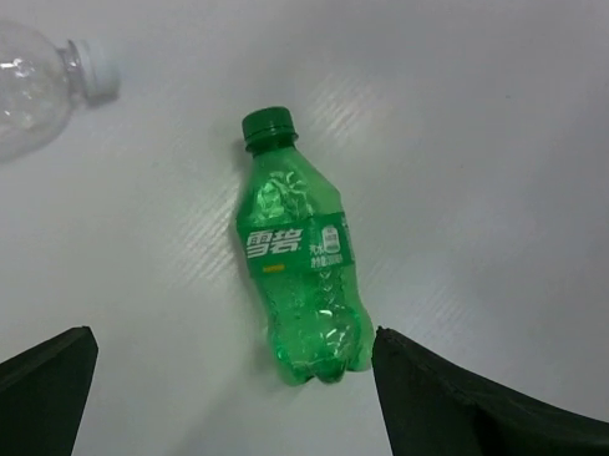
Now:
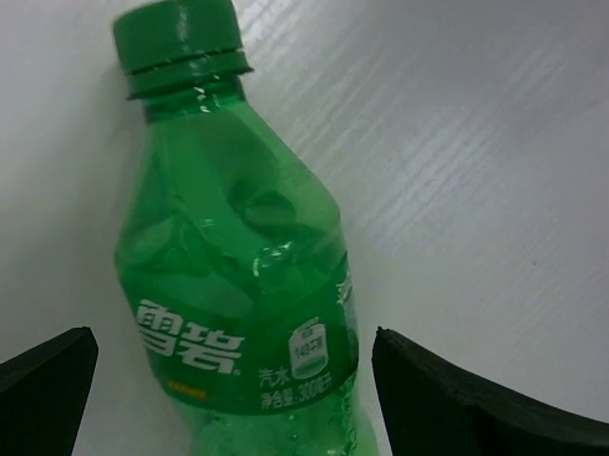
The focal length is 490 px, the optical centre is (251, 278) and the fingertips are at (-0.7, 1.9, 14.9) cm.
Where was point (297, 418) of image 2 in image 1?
[327, 278]
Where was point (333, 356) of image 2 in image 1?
[342, 248]
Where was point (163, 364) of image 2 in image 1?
[261, 261]
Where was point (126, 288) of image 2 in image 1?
[241, 232]
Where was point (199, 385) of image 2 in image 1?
[280, 262]
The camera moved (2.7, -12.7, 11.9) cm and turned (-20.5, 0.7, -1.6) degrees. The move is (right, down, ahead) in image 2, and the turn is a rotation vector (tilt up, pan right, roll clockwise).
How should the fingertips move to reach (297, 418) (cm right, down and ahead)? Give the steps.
In image 1: (327, 278)
Lens distortion: small
With the camera's turn undone = (327, 278) rotated by (20.5, -0.7, 1.6) degrees = (328, 97)
Shift in y = 97 - 418 = -321 px
Pixels from centre = 97 - 278 = -181 px
Depth = (focal length * move down - pixels from centre * move ahead) / shift = (490 * (-12.7) - (-181) * 11.9) / (-321) = (-6223 - (-2153.9)) / (-321) = -4069.1 / (-321) = 12.7 cm
Right of the camera = (x - centre x) * depth / focal length = (297 - 251) * 12.7 / 490 = 1.2 cm
Down from the camera = (y - centre y) * depth / focal length = (418 - 278) * 12.7 / 490 = 3.6 cm
From the fingertips = (right, down, depth) - fingertips = (1.2, 3.6, 12.7) - (-0.7, 1.9, 14.9) = (1.9, 1.7, -2.2) cm
Between the fingers? maybe
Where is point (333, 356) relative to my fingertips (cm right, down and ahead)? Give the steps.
In image 1: (342, 248)
Lens distortion: small
With the camera's turn undone = (342, 248) rotated by (20.5, -0.7, 1.6) degrees = (347, 63)
Shift in y = 63 - 356 = -293 px
Pixels from centre = 63 - 278 = -215 px
Depth = (focal length * move down - pixels from centre * move ahead) / shift = (490 * (-12.7) - (-215) * 11.9) / (-293) = (-6223 - (-2558.5)) / (-293) = -3664.5 / (-293) = 12.5 cm
Right of the camera = (x - centre x) * depth / focal length = (333 - 251) * 12.5 / 490 = 2.1 cm
Down from the camera = (y - centre y) * depth / focal length = (356 - 278) * 12.5 / 490 = 2.0 cm
From the fingertips = (right, down, depth) - fingertips = (2.1, 2.0, 12.5) - (-0.7, 1.9, 14.9) = (2.8, 0.1, -2.4) cm
Between the fingers? maybe
